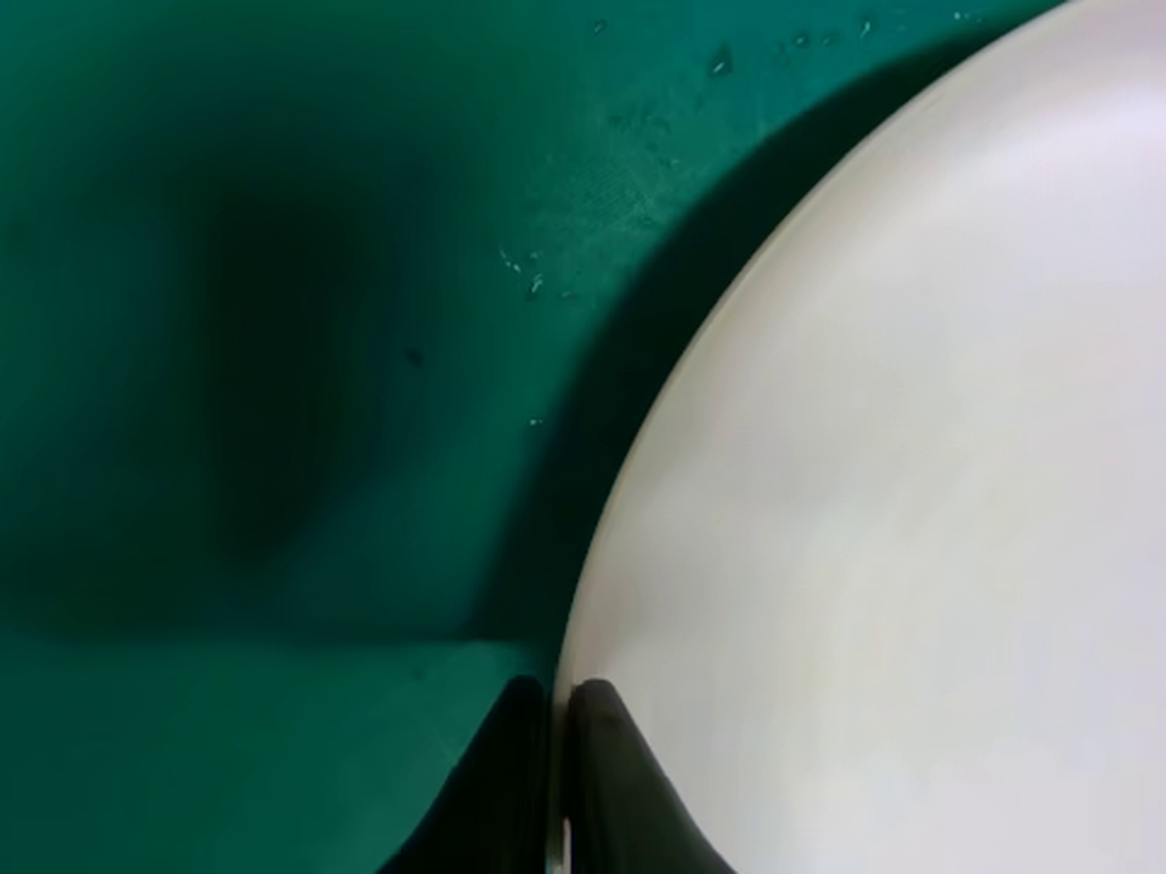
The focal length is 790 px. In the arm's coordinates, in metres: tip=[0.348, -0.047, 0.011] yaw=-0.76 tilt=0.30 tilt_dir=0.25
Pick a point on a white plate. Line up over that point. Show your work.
White plate: pixel (953, 610)
Spot straight below the gripper: (535, 653)
Offset right in the picture ~ 0.064 m
Offset up in the picture ~ 0.003 m
Picture right, in the arm's axes = (cos(yaw), sin(yaw)) = (cos(-0.76), sin(-0.76)) = (0.725, -0.689)
Picture up, in the arm's axes = (-sin(yaw), cos(yaw)) = (0.689, 0.725)
Move = offset right * picture right + offset up * picture up = 0.064 * (0.725, -0.689) + 0.003 * (0.689, 0.725) = (0.048, -0.042) m
Goal = tip + move = (0.348, -0.047) + (0.048, -0.042) = (0.396, -0.089) m
Length of the move = sqrt(0.048**2 + (-0.042)**2) = 0.064 m
Lined up before the move (within 0.02 m)? 0.064 >= 0.02, so no
